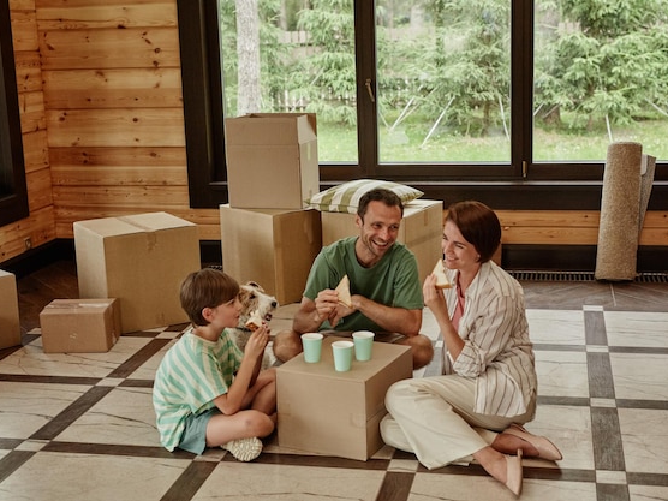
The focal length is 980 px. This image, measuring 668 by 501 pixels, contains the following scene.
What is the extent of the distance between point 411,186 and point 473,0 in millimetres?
1075

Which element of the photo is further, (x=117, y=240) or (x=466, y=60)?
(x=466, y=60)

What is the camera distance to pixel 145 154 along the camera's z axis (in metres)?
5.86

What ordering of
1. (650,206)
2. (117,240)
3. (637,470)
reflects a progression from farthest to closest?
1. (650,206)
2. (117,240)
3. (637,470)

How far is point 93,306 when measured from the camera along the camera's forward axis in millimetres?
4297

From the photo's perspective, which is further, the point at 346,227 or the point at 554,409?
the point at 346,227

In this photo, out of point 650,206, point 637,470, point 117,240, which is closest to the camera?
point 637,470

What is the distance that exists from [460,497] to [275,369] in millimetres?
800

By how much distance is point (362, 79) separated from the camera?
5.58 meters

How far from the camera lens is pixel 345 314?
357cm

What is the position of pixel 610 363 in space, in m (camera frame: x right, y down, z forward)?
(1.10, 0.45, 3.89)

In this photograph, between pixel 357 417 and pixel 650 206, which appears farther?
pixel 650 206

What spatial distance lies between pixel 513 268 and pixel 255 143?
1.66 metres

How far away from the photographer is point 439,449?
296 centimetres

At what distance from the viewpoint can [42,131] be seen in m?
5.94

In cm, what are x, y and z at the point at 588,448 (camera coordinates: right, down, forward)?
(80, 63, 310)

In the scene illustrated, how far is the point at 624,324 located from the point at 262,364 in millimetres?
1709

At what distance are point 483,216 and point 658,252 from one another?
2735 millimetres

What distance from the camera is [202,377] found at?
304cm

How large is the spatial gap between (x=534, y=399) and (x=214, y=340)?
103cm

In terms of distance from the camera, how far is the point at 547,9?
5.29 meters

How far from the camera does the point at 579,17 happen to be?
5270 millimetres

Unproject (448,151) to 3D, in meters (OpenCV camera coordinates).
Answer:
(0.66, -0.56, 5.63)
